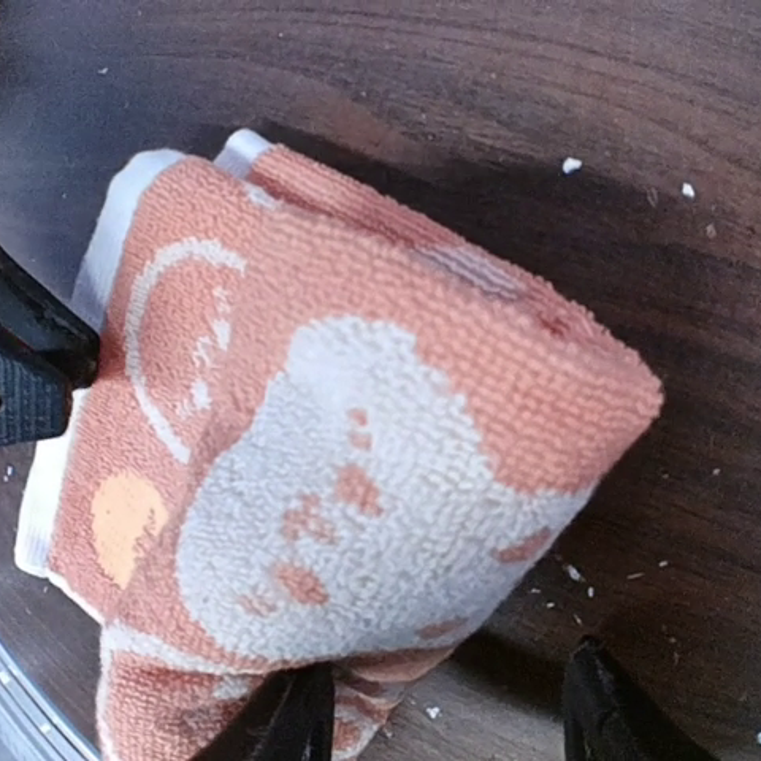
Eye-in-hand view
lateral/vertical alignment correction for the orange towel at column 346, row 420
Left: 1.3 centimetres, up: 5.6 centimetres
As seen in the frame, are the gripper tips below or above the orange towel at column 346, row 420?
Below
